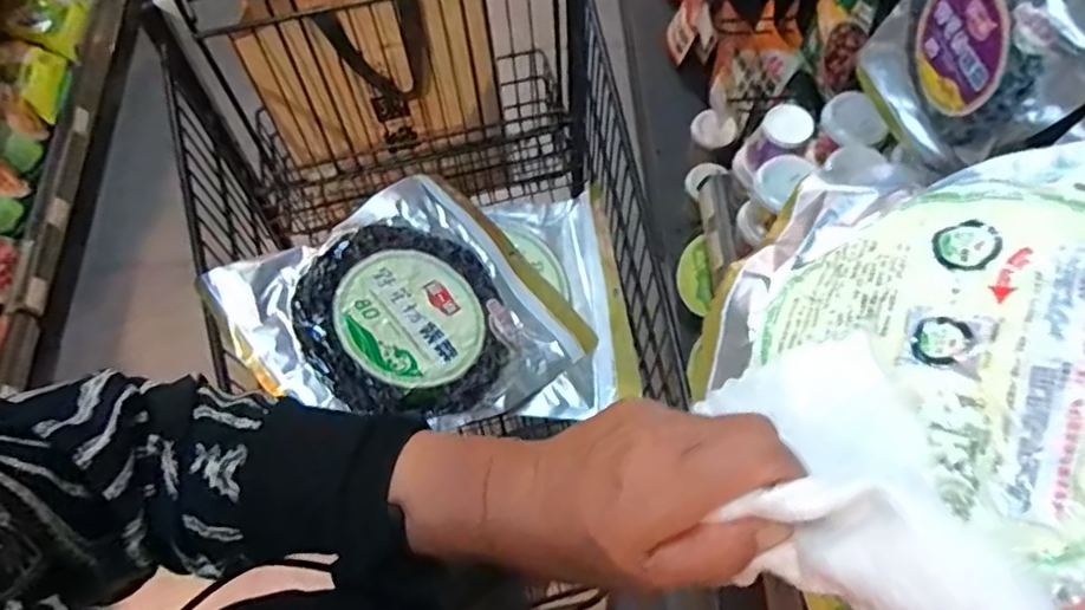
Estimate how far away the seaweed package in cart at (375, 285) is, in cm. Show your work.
Edge pixels: (261, 389), (529, 262)
Physical size ≈ 28.8 cm
Apparent size = sqrt((529 - 261)^2 + (389 - 262)^2) = 297 px
Focal length ≈ 700 px
Depth = focal length * physical size / apparent size = 700 * 28.8 / 297 = 67.9 cm
